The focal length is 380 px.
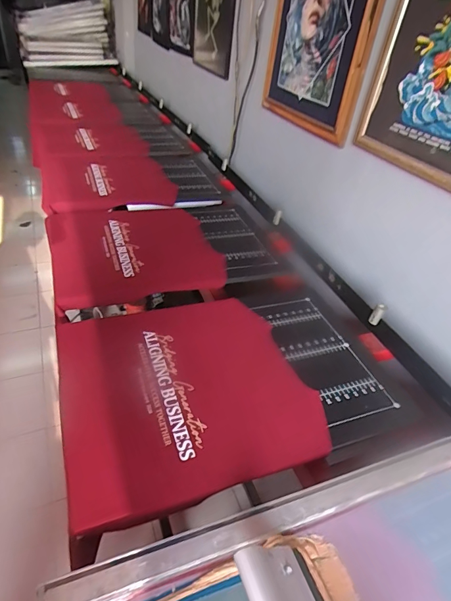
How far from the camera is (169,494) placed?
0.53 meters

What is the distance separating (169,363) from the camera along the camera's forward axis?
2.341ft

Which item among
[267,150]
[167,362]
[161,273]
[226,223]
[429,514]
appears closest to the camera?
[429,514]

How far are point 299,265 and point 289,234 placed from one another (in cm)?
10.4

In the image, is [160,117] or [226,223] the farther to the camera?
[160,117]

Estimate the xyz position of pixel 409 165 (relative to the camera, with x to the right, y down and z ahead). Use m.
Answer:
(0.387, -0.284, 0.805)

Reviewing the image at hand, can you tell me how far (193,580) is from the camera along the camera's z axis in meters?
0.45

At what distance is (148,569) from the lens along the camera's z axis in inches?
17.25

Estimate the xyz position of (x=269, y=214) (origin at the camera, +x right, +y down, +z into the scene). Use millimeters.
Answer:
(134, -265, 1174)

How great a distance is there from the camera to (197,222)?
1.14m

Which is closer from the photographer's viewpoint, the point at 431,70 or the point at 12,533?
the point at 431,70

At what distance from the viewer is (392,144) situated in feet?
2.73

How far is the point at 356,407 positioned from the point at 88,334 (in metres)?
0.53

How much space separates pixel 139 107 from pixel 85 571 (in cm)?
223.3

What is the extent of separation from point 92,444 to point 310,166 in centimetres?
91.4

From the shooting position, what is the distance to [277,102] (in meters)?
1.20

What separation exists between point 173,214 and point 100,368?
24.27 inches

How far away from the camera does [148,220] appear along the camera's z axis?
112.8 centimetres

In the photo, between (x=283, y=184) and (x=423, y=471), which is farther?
(x=283, y=184)

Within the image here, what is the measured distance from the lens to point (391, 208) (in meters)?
0.90

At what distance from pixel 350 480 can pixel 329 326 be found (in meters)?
0.35

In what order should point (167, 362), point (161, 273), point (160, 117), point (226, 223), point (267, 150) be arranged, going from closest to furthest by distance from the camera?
1. point (167, 362)
2. point (161, 273)
3. point (226, 223)
4. point (267, 150)
5. point (160, 117)

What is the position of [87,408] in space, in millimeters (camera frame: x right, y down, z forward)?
(-233, 182, 647)
